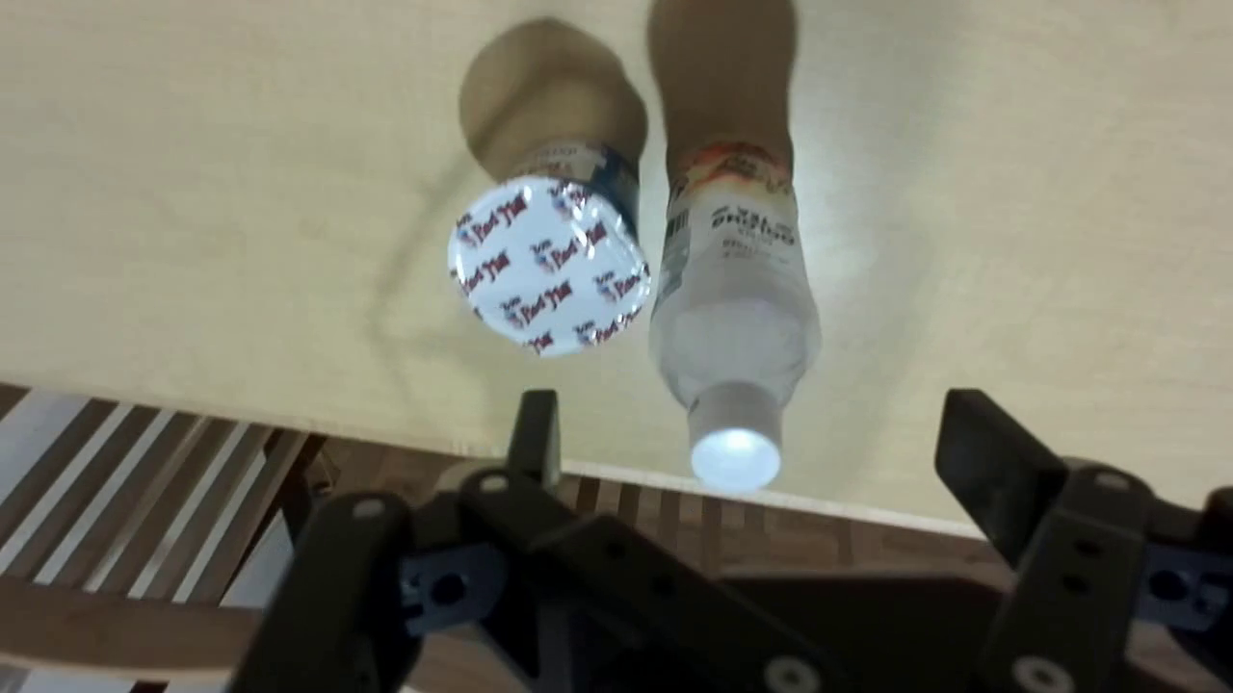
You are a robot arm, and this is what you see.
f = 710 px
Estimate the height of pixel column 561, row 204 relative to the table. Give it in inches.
around 3.4 in
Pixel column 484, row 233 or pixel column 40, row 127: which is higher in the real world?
pixel column 484, row 233
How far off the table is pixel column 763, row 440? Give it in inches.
around 8.2 in
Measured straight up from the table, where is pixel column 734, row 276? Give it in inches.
around 5.7 in
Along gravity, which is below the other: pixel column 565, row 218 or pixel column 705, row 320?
pixel column 565, row 218
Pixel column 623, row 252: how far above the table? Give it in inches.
around 3.4 in
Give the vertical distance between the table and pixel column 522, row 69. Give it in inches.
around 0.0 in
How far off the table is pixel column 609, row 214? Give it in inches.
around 3.3 in
